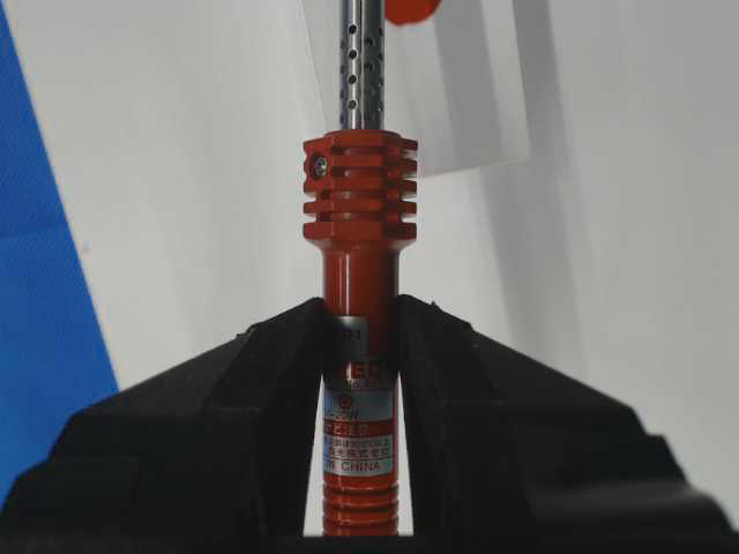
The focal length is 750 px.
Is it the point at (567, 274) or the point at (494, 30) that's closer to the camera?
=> The point at (494, 30) is nearer.
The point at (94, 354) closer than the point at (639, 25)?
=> No.
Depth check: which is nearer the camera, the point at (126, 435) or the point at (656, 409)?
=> Going with the point at (126, 435).
